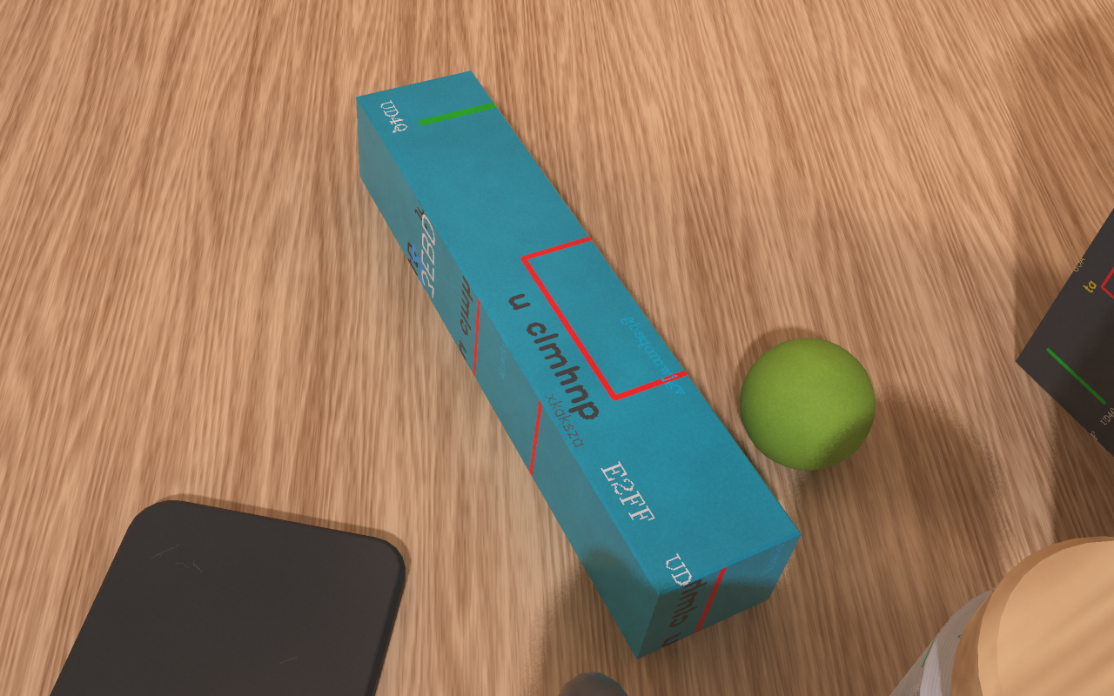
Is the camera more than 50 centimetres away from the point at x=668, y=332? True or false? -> False
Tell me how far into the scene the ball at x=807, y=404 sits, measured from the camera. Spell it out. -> Thirty-two centimetres
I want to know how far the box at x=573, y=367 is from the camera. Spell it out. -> Thirty-two centimetres
